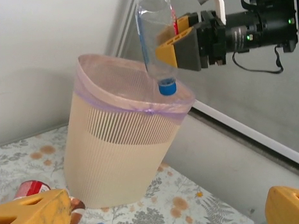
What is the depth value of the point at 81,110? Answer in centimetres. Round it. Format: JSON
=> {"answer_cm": 51}
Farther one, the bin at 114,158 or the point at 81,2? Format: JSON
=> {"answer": "point at 81,2"}
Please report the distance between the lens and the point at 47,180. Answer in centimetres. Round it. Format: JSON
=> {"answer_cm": 63}
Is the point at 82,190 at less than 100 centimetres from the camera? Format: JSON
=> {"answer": true}
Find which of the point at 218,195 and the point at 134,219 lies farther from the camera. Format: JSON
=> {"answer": "point at 218,195"}
